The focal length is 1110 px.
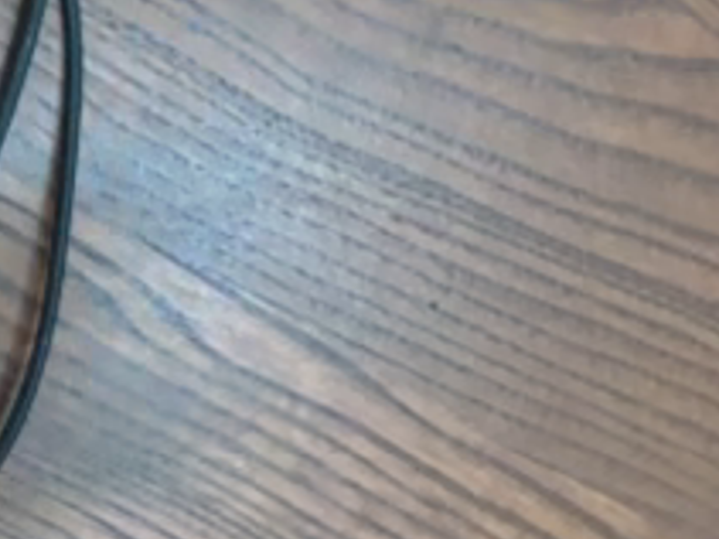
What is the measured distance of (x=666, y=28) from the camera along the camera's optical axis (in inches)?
11.33

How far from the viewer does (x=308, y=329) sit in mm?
253

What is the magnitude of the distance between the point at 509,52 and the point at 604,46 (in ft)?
0.091

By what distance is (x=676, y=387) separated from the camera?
29.9 cm

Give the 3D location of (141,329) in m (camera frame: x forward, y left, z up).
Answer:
(0.237, 0.047, -0.013)

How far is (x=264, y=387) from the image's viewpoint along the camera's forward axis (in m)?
0.250

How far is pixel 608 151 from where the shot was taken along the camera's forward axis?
28.4 centimetres

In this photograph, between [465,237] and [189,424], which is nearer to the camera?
[189,424]

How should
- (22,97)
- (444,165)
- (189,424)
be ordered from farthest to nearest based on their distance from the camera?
1. (444,165)
2. (189,424)
3. (22,97)

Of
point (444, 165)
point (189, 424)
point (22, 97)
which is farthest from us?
point (444, 165)

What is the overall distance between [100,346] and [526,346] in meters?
0.106

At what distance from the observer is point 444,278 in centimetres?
26.7

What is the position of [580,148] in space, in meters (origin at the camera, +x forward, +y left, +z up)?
(0.280, -0.054, 0.030)

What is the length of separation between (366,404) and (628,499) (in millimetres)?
81

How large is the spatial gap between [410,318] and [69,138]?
0.091 m

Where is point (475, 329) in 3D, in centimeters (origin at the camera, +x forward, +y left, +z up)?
(27.2, -2.7, -1.4)

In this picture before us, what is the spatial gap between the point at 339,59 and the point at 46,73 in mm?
67

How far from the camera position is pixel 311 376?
0.255 meters

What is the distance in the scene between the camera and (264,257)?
0.247m

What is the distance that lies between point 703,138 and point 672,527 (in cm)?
10.2

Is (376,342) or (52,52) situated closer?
(52,52)

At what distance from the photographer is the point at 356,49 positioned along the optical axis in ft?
0.826
